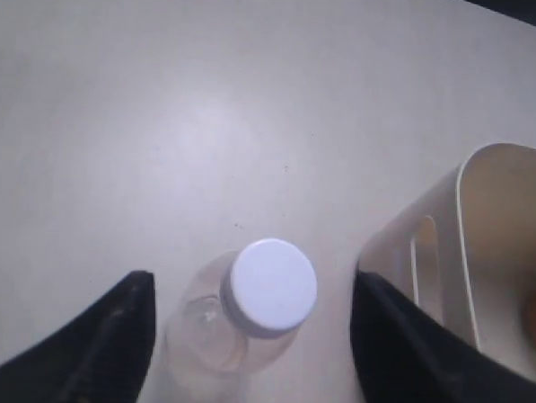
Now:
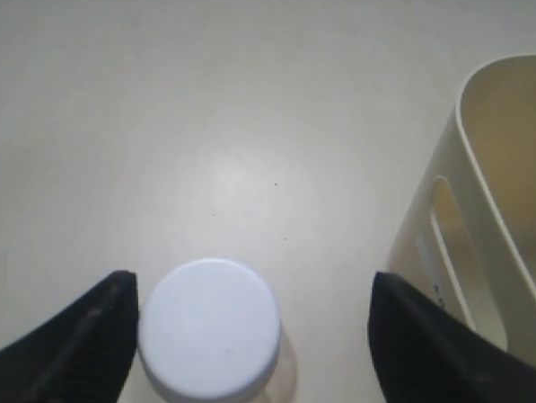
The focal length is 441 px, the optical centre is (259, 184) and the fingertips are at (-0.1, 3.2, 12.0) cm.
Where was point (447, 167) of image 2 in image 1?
[437, 212]
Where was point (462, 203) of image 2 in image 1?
[441, 243]
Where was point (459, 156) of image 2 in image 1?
[449, 207]
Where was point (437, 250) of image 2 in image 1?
[409, 263]
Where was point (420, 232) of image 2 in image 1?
[398, 247]
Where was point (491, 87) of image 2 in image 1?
[487, 159]
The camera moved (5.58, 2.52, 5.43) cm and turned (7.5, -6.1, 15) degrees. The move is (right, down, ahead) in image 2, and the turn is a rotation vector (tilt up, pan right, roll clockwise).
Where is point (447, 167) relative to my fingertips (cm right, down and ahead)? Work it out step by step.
In image 1: (437, 212)
Lens distortion: small
With the camera's turn undone = (437, 212) rotated by (-7.5, 6.1, -15) degrees = (505, 216)
Disparity in x = 505 - 447 = 58 px
Pixels from centre = 505 - 259 = 246 px
Depth = (focal length * move right - pixels from centre * move ahead) / disparity = (441 * 5.58 - 246 * 5.43) / 58 = (2460.78 - 1335.78) / 58 = 1125 / 58 = 19.4 cm
Right of the camera = (x - centre x) * depth / focal length = (447 - 259) * 19.4 / 441 = 8.3 cm
Down from the camera = (y - centre y) * depth / focal length = (167 - 184) * 19.4 / 441 = -0.7 cm
From the fingertips = (right, down, depth) - fingertips = (8.3, -0.7, 19.4) - (-0.1, 3.2, 12.0) = (8.4, -3.9, 7.4) cm
Between the fingers? no
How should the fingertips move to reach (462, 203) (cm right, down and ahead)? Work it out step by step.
In image 1: (441, 243)
Lens distortion: small
With the camera's turn undone = (441, 243) rotated by (-7.5, 6.1, -15) degrees = (520, 247)
Disparity in x = 520 - 462 = 58 px
Pixels from centre = 520 - 259 = 261 px
Depth = (focal length * move right - pixels from centre * move ahead) / disparity = (441 * 5.58 - 261 * 5.43) / 58 = (2460.78 - 1417.23) / 58 = 1043.55 / 58 = 18.0 cm
Right of the camera = (x - centre x) * depth / focal length = (462 - 259) * 18.0 / 441 = 8.3 cm
Down from the camera = (y - centre y) * depth / focal length = (203 - 184) * 18.0 / 441 = 0.8 cm
From the fingertips = (right, down, depth) - fingertips = (8.3, 0.8, 18.0) - (-0.1, 3.2, 12.0) = (8.4, -2.4, 6.0) cm
Between the fingers? no
